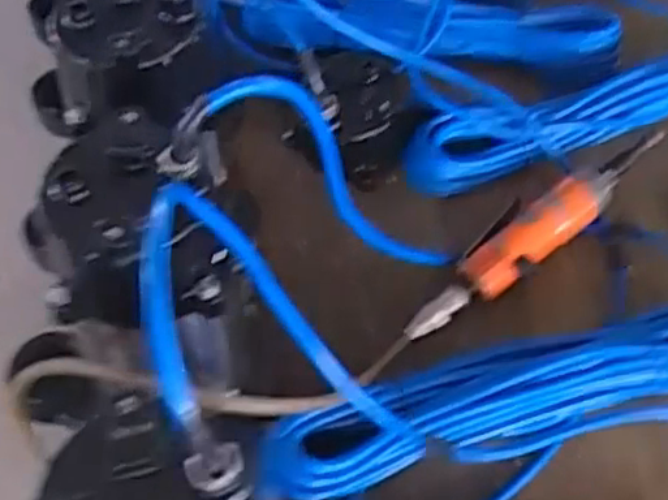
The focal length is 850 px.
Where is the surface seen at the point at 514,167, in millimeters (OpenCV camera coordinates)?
(154, -70, 713)

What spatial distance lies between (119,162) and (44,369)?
0.486 ft

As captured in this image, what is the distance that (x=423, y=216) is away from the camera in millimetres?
711

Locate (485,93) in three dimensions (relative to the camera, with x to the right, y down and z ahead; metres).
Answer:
(0.128, -0.133, 0.710)

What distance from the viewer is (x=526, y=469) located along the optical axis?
0.567 m

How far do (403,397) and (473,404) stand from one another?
0.047 meters

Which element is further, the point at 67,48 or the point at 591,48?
the point at 591,48

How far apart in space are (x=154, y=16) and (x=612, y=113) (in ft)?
1.331

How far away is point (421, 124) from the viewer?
0.703 meters

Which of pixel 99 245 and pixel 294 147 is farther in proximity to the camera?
pixel 294 147

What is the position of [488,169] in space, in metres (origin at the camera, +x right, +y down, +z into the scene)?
(0.131, -0.068, 0.711)

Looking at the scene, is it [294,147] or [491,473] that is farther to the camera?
[294,147]

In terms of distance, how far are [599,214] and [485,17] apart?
0.780ft

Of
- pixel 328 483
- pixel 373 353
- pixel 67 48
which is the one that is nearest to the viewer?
pixel 67 48

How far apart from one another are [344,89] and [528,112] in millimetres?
156

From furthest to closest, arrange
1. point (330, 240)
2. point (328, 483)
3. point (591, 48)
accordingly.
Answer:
point (591, 48), point (330, 240), point (328, 483)

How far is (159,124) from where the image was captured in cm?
44.3

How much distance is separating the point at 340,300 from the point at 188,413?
1.308 feet

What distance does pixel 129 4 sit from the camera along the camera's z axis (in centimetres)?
50.3

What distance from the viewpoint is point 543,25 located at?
78.6 centimetres

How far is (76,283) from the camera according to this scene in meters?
0.438

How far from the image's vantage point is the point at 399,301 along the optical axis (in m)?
0.689

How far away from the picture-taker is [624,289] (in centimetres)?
67.8
